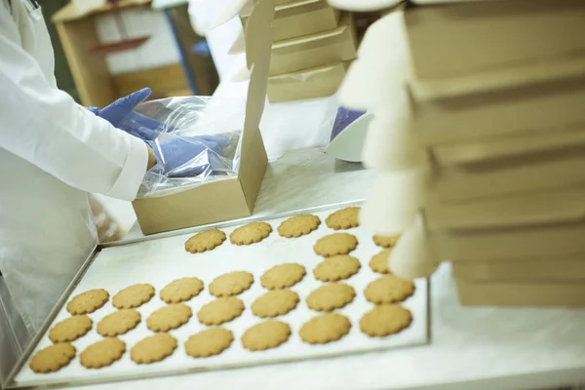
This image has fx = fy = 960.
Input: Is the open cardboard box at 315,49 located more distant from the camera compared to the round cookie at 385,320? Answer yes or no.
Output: yes
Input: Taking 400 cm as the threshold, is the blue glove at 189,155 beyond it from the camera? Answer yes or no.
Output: no
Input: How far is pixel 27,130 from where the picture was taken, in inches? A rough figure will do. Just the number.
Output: 63
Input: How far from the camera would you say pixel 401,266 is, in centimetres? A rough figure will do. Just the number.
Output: 135
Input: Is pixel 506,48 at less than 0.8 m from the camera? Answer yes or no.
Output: no
